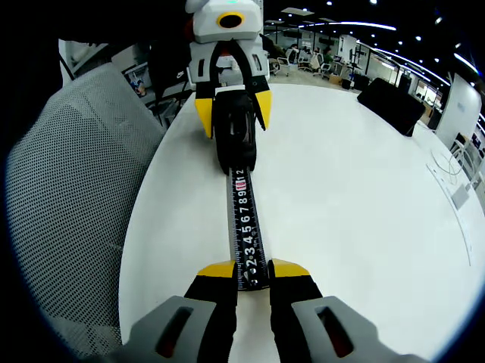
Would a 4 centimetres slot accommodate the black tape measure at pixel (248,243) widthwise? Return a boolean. true
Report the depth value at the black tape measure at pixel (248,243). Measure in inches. 5.0 inches
